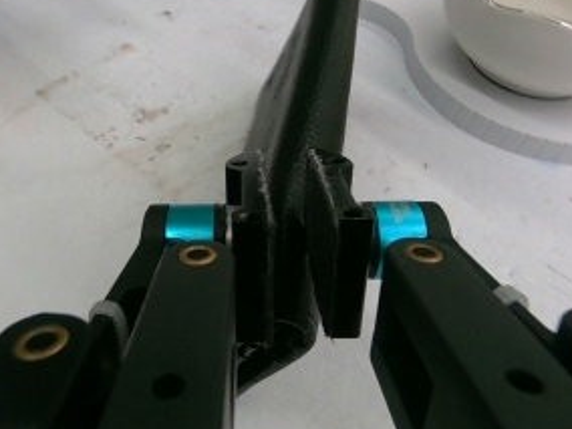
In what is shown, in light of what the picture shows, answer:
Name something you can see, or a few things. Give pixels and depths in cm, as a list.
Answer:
- white egg-shaped bowl [564, 25]: 21.4 cm

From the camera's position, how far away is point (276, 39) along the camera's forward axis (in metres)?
0.319

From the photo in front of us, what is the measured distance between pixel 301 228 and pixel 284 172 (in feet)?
0.049

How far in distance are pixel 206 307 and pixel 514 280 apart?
193 mm

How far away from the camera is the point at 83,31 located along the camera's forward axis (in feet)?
1.021

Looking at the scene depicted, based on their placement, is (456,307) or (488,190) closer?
(456,307)

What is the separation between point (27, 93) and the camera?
268 millimetres

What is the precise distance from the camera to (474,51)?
0.856 ft

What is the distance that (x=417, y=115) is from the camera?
0.279 m

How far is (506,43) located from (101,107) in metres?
0.232

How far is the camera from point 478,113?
264 mm

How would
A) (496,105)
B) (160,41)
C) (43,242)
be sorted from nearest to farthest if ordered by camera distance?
(43,242)
(496,105)
(160,41)

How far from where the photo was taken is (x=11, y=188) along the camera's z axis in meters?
0.224

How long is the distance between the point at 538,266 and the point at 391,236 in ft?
0.551

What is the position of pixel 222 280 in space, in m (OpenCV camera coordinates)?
(-0.010, 0.010, 0.068)

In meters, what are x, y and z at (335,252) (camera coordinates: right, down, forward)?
(0.009, 0.007, 0.085)

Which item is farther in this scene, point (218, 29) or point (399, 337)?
point (218, 29)

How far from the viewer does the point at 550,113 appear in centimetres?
26.7
